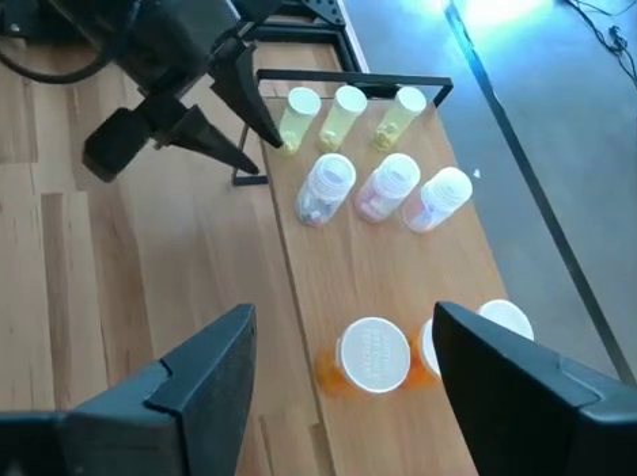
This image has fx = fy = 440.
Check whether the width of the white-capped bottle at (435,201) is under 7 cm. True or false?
True.
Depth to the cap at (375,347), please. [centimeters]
27 cm.
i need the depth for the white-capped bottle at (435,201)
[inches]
14 in.
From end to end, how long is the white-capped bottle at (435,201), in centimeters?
6 cm.
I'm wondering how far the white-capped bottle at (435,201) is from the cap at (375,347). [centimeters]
14 cm.
